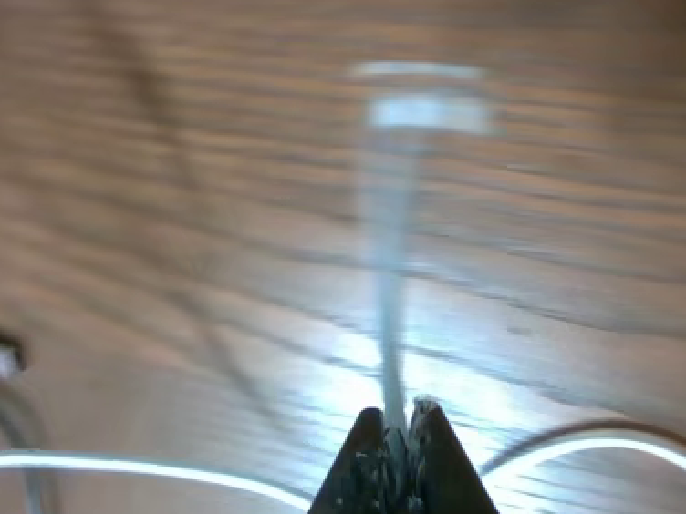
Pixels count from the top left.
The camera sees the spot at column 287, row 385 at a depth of 22 cm.
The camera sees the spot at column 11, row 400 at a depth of 27 cm.
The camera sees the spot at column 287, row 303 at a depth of 21 cm.
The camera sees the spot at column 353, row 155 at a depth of 19 cm.
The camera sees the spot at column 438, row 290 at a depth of 19 cm.
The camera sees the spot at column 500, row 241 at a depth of 18 cm.
